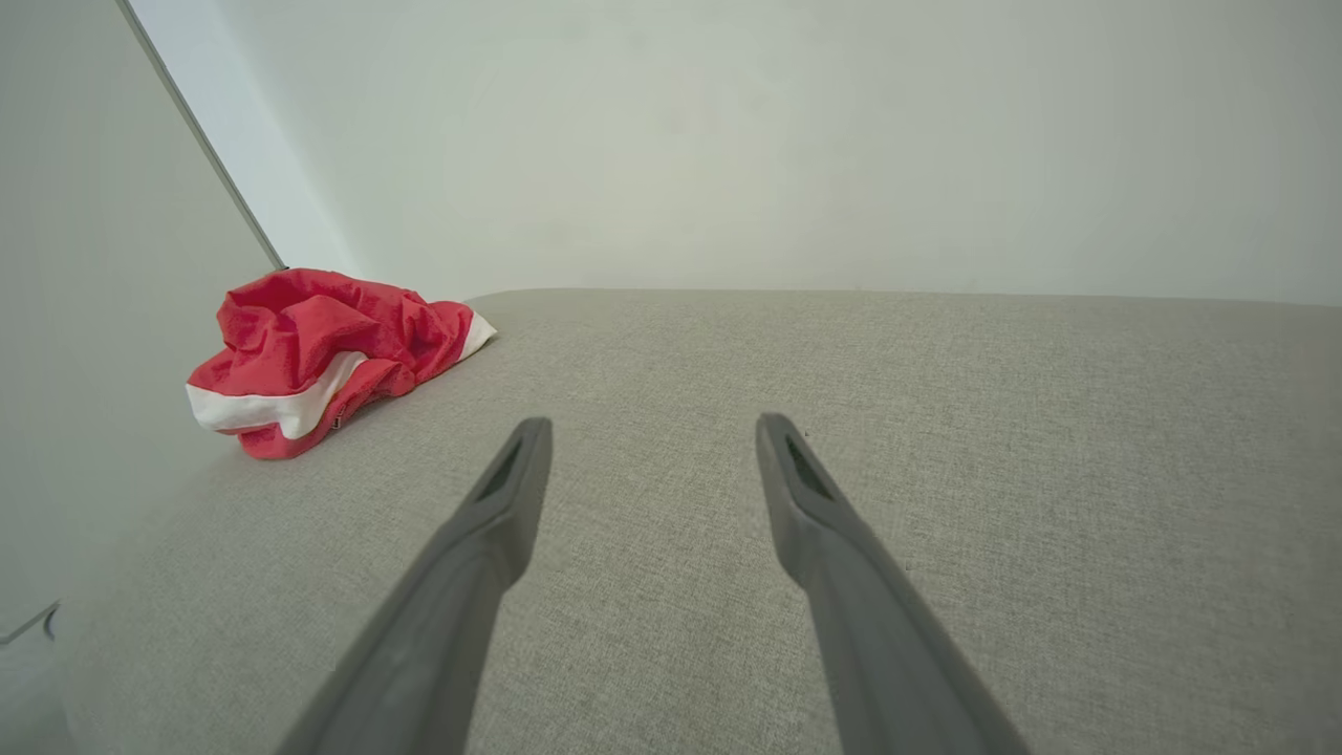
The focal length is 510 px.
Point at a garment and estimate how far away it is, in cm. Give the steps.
Position in the image: (338, 339)
Endpoints: (194, 413), (409, 290)
Size in pixels = sqrt((409 - 194)^2 + (413 - 290)^2) = 248 px
True size ≈ 18.5 cm
Distance from the camera = focal length * true size / size in pixels = 510 * 18.5 / 248 = 38.0 cm
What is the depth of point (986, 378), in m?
0.254
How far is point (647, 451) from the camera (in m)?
0.270
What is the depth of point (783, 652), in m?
0.170
